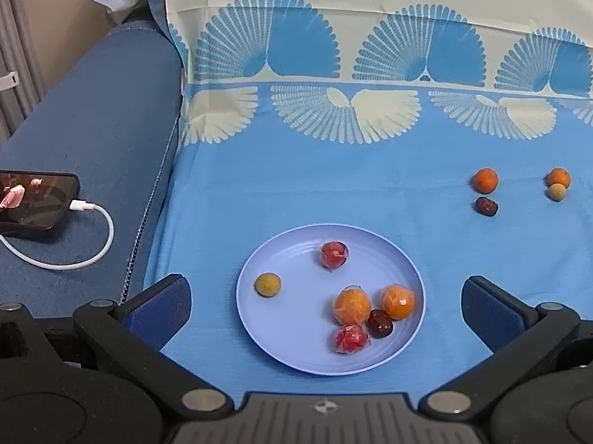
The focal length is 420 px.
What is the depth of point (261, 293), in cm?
43.2
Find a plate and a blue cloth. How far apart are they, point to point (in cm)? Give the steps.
Plate: pixel (292, 326), depth ~ 41.1 cm
Blue cloth: pixel (106, 126), depth ~ 45.2 cm
Difference in the image plane ~ 31.7 cm
Depth difference = 45.2 - 41.1 = 4.1 cm
Straight-line distance = sqrt(difference in the image plane**2 + depth difference**2) = sqrt(31.7**2 + 4.1**2) = 32.0 cm
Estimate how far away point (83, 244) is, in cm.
31.5
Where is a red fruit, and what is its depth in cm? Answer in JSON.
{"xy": [352, 338], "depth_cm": 37.5}
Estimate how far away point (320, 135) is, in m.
0.692
